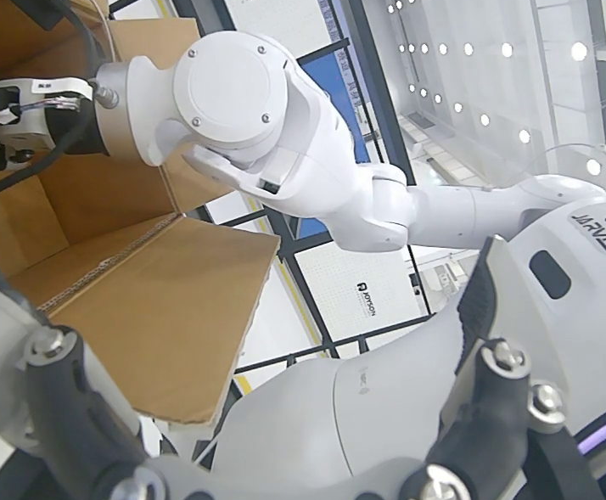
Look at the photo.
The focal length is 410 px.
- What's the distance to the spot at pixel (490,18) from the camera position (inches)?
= 209.1
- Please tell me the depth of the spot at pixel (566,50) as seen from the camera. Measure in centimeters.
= 462.8
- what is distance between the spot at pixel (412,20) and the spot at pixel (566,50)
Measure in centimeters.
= 227.4
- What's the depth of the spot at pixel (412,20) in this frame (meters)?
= 5.969
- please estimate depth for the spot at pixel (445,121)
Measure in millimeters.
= 6550
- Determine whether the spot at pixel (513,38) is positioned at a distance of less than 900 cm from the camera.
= Yep.
